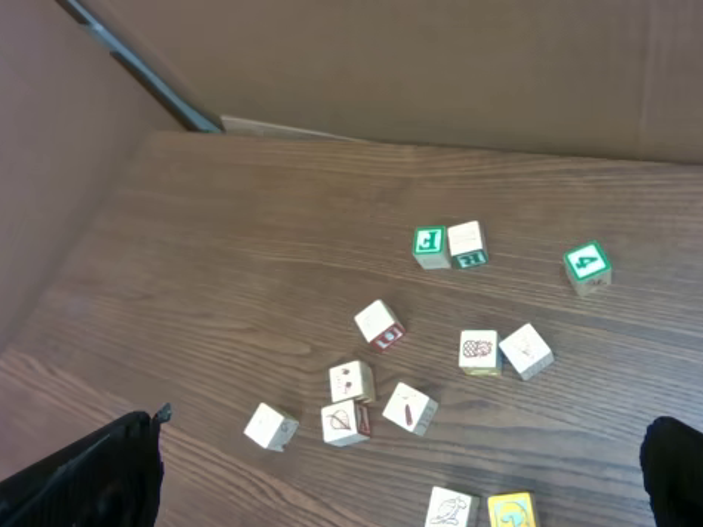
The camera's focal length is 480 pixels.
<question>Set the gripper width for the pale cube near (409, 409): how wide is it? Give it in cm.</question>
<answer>Roughly 3.8 cm.</answer>
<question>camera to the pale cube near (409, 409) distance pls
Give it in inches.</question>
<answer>15.2 in from the camera.</answer>
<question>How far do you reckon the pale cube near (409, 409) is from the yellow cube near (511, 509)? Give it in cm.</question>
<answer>My estimate is 10.5 cm.</answer>
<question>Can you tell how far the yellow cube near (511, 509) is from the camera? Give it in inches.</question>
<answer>That's 12.9 in.</answer>
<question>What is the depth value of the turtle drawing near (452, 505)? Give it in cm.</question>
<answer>That's 34.3 cm.</answer>
